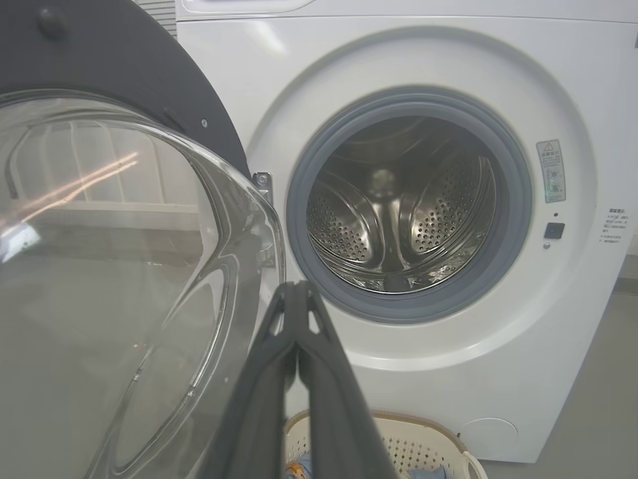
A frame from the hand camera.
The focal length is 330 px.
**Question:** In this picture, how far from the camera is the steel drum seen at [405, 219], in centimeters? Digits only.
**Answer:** 49.2

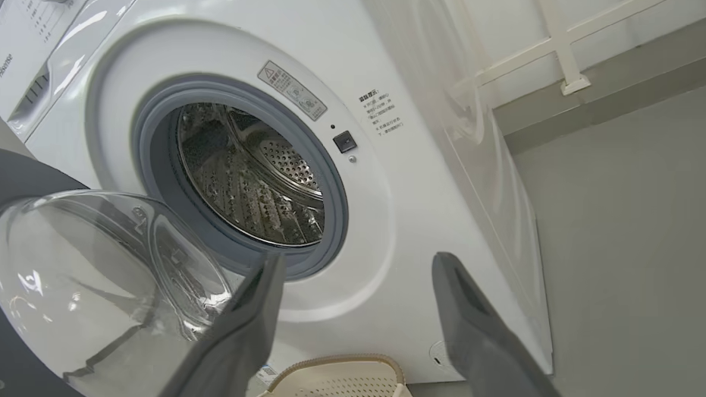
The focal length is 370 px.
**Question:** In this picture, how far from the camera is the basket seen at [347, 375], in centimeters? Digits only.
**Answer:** 64.4

